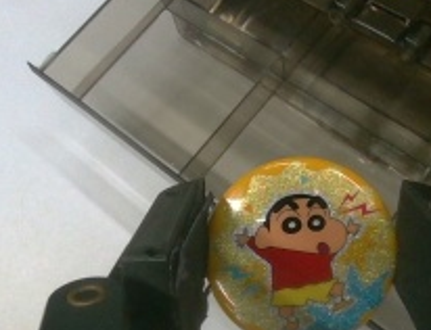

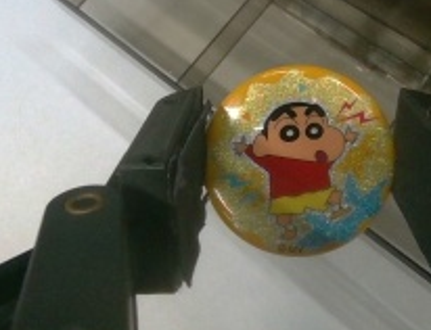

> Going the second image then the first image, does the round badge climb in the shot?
no
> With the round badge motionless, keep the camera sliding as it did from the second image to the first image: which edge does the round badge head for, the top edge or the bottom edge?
the bottom edge
